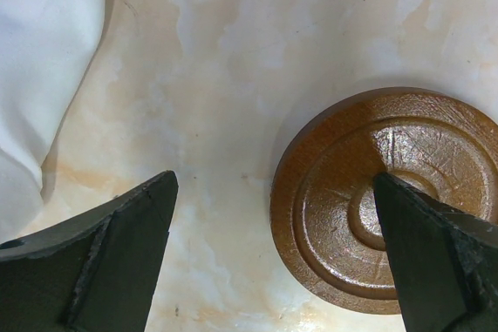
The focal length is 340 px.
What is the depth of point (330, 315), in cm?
18.0
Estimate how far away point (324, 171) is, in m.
0.14
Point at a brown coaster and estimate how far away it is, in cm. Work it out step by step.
Location: (424, 137)
Endpoints: (285, 264), (491, 121)
Size in the image = sqrt((491 - 285)^2 + (264 - 121)^2) = 251 px
Real size: about 10.7 cm
Distance from the camera = focal length * real size / size in the image = 340 * 10.7 / 251 = 14.5 cm
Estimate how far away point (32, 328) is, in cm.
6.6
